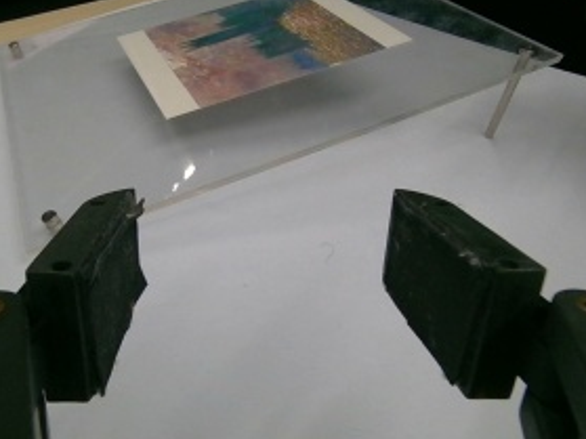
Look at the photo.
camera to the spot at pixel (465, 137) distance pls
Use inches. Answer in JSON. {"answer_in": 14.2}
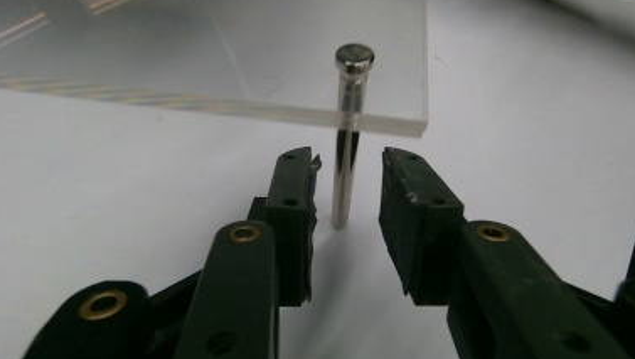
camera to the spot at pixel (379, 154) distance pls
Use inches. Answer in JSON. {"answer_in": 6.1}
